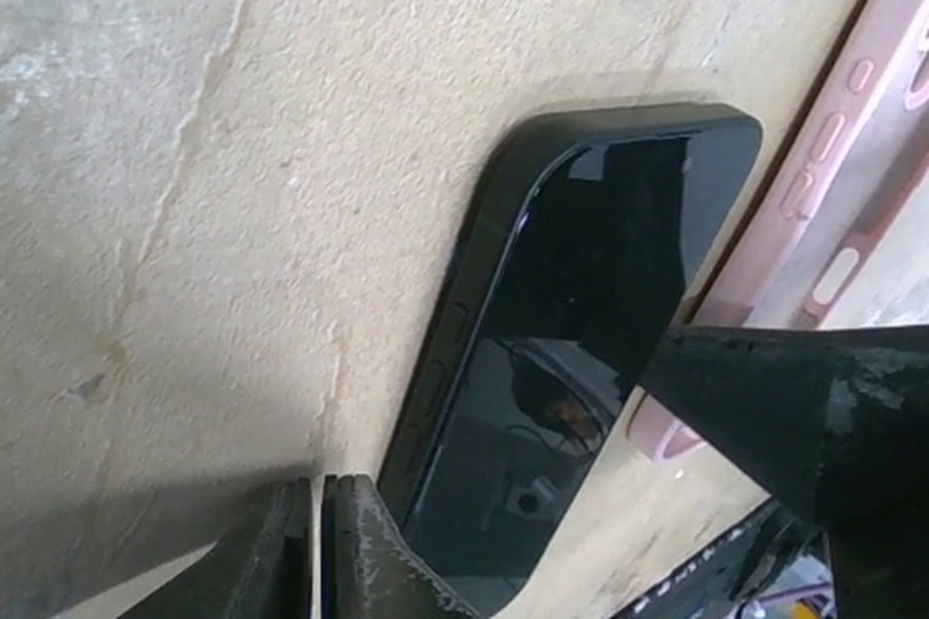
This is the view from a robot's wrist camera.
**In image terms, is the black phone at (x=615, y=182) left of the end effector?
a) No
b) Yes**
a

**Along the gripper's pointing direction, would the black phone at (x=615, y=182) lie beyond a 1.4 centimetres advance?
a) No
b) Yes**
b

